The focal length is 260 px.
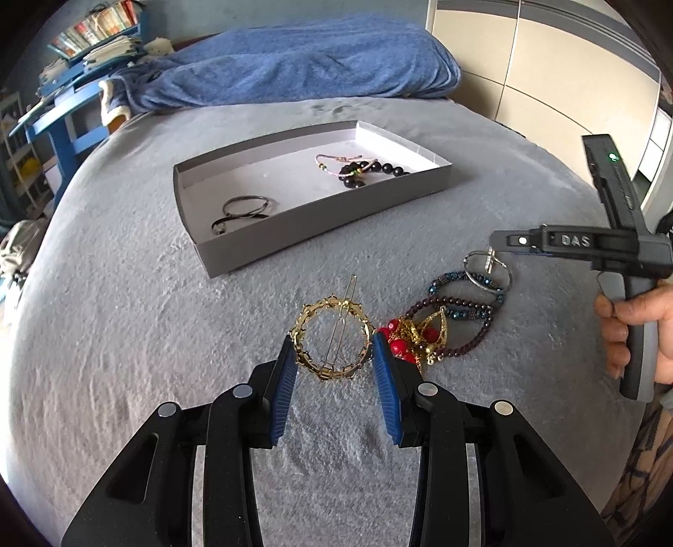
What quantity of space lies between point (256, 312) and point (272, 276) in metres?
0.033

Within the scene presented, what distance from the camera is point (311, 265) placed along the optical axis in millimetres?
200

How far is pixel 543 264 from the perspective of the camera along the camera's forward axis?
21.8 centimetres

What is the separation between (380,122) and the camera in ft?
1.587

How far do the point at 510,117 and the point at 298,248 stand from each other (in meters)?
1.595

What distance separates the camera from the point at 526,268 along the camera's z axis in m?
0.212

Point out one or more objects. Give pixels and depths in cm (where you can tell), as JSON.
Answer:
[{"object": "gold ring-shaped hair clip", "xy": [332, 343]}, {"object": "pink cord bracelet", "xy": [343, 162]}, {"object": "open grey tray", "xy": [320, 211], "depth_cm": 20.0}, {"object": "blue blanket", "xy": [295, 63], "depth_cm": 65.0}, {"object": "black bead bracelet", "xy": [376, 166]}, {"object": "silver ring", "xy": [488, 269]}]

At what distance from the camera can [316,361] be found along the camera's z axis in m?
0.150

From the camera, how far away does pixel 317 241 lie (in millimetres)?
218

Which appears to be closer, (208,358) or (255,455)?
(255,455)

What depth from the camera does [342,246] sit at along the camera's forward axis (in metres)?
0.215

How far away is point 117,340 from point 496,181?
0.512 m

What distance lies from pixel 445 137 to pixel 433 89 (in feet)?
1.808

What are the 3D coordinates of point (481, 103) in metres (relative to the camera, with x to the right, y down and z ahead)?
(0.910, -1.097, 1.159)

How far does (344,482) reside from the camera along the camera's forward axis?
0.103m

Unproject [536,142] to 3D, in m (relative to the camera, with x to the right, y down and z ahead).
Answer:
(1.079, -0.730, 0.938)

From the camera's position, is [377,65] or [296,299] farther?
[377,65]

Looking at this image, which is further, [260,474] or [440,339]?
[440,339]
